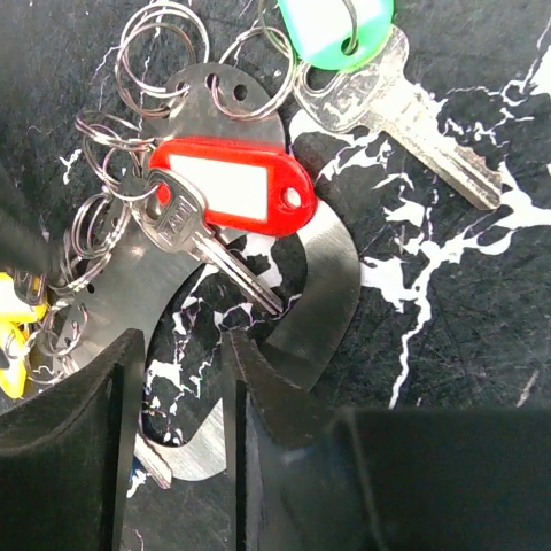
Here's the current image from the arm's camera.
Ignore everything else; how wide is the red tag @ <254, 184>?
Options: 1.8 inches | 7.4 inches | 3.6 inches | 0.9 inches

0.9 inches

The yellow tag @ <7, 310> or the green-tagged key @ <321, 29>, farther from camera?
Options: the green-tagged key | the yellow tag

the yellow tag

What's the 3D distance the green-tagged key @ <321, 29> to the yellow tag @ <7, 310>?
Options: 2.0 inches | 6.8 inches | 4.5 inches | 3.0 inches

6.8 inches

